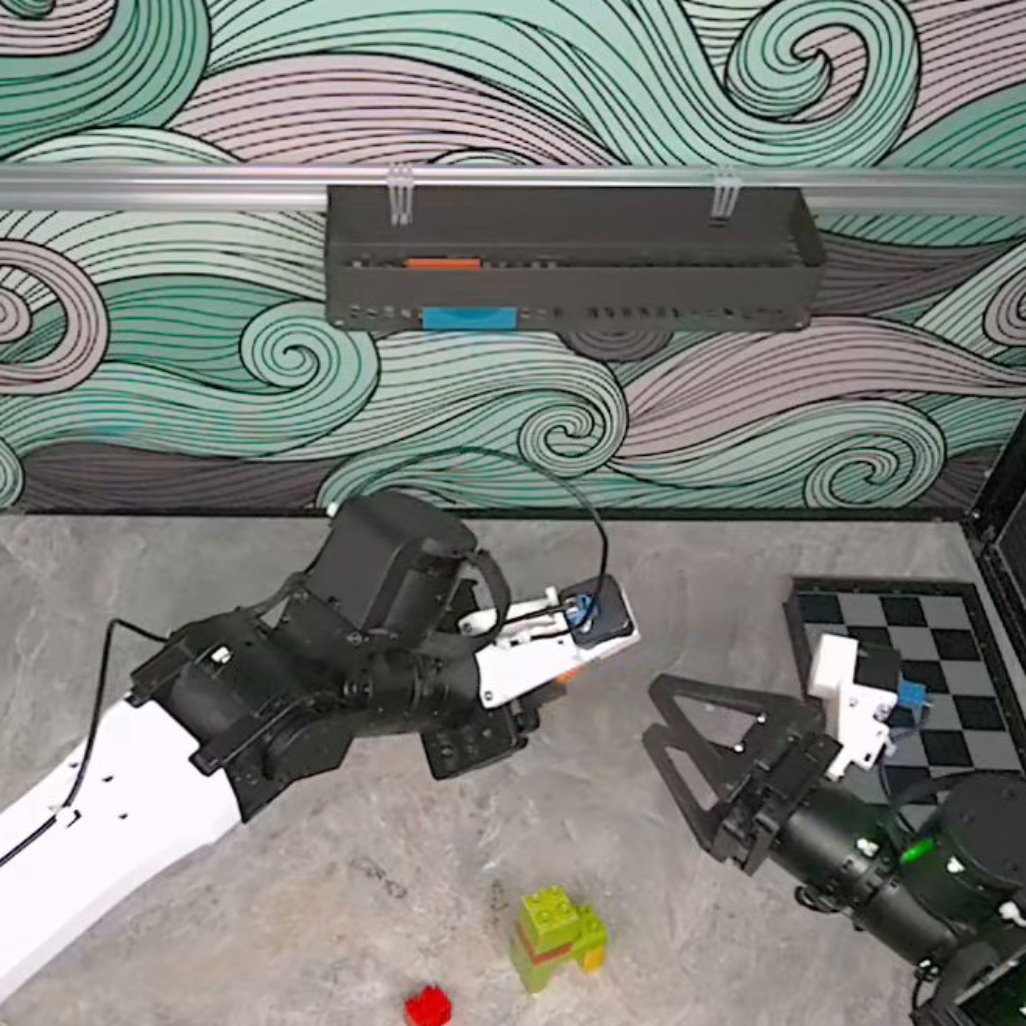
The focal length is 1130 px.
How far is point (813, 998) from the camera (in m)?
0.895
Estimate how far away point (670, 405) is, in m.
1.178
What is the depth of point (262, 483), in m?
1.238
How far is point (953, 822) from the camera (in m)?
0.528
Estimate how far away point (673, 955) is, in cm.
91.8
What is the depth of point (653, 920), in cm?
93.6
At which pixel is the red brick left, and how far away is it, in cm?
(428, 1012), 86.5 cm
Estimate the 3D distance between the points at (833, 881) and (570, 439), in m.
0.691
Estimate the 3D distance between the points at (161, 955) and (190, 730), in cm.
50.4
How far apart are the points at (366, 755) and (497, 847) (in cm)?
14.9
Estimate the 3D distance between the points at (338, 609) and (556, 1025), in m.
0.505
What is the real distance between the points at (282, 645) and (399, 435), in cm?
68.6
